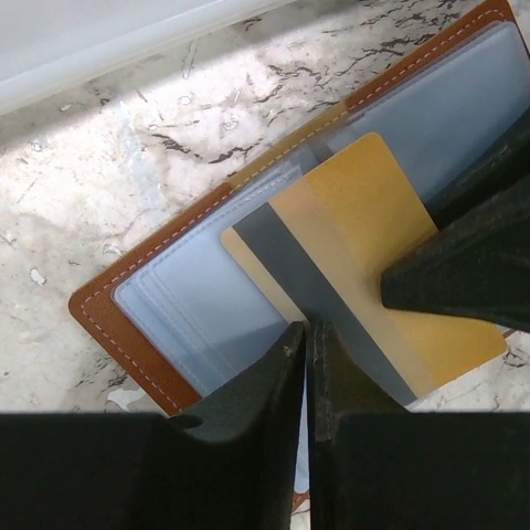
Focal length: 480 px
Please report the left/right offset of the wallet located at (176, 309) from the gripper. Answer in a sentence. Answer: Centering the tool tip on the wallet located at (176, 309) calls for a sideways translation of 3.8 centimetres to the left.
